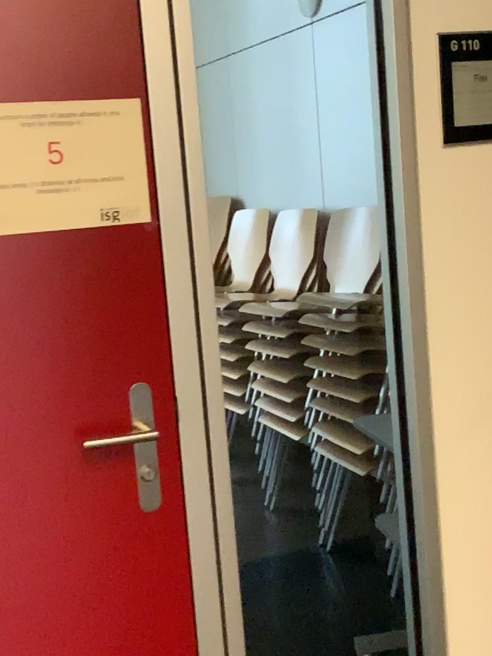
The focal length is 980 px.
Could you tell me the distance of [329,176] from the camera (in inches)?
161

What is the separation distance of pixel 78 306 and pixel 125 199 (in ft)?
0.64

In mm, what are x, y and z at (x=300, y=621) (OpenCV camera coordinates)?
(182, 966, 3287)

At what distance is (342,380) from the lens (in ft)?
11.6

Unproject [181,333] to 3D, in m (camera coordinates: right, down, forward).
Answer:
(-0.11, 0.01, 1.73)

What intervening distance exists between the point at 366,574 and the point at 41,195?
2215 mm

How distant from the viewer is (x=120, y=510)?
172 cm

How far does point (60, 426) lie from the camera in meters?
1.65

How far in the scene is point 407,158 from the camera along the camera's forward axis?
74.0 inches

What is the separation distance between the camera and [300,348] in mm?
3688

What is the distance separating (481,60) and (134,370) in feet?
2.92

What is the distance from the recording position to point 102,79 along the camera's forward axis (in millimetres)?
1621

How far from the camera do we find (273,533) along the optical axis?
3.65 m

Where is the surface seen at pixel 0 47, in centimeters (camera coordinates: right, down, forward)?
(-39, -45, 155)

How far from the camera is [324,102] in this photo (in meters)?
4.07
